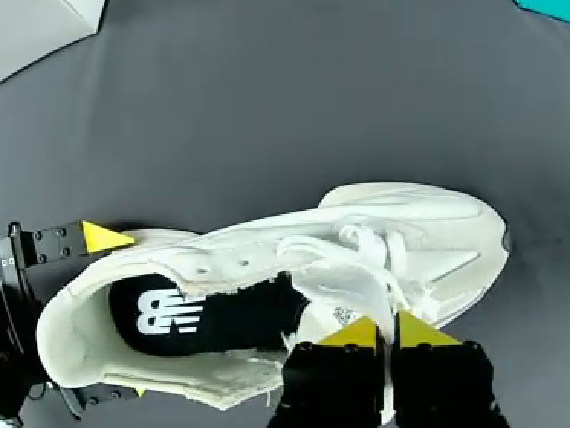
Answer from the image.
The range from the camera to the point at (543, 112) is eight inches.
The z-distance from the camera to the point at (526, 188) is eight inches.
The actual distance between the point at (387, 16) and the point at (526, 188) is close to seven inches.
